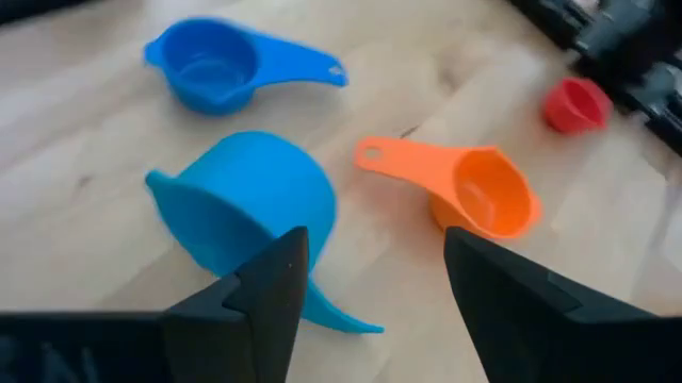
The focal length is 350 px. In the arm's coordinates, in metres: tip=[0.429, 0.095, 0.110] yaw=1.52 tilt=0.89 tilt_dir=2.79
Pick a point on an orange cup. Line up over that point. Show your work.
Orange cup: pixel (484, 198)
Where the gripper would land: (290, 308)
Gap right in the picture ~ 0.148 m
Gap up in the picture ~ 0.090 m
Picture right, in the arm's axes = (cos(yaw), sin(yaw)) = (cos(1.52), sin(1.52)) = (0.051, 0.999)
Picture up, in the arm's axes = (-sin(yaw), cos(yaw)) = (-0.999, 0.051)
Move = gap right * picture right + gap up * picture up = 0.148 * (0.051, 0.999) + 0.090 * (-0.999, 0.051) = (-0.082, 0.152) m
Target = tip + move = (0.429, 0.095) + (-0.082, 0.152) = (0.347, 0.247) m
Distance to move = sqrt((-0.082)**2 + 0.152**2) = 0.173 m
Lined up before the move (within 0.02 m)? 0.173 >= 0.02, so no
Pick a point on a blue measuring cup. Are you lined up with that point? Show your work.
Blue measuring cup: pixel (216, 57)
Where the gripper would land: (290, 308)
Gap right in the picture ~ -0.071 m
Gap up in the picture ~ 0.169 m
Picture right, in the arm's axes = (cos(yaw), sin(yaw)) = (cos(1.52), sin(1.52)) = (0.051, 0.999)
Picture up, in the arm's axes = (-sin(yaw), cos(yaw)) = (-0.999, 0.051)
Move = gap right * picture right + gap up * picture up = -0.071 * (0.051, 0.999) + 0.169 * (-0.999, 0.051) = (-0.172, -0.062) m
Target = tip + move = (0.429, 0.095) + (-0.172, -0.062) = (0.257, 0.033) m
Distance to move = sqrt((-0.172)**2 + (-0.062)**2) = 0.183 m
Lined up (within 0.02 m)? 0.183 >= 0.02, so no
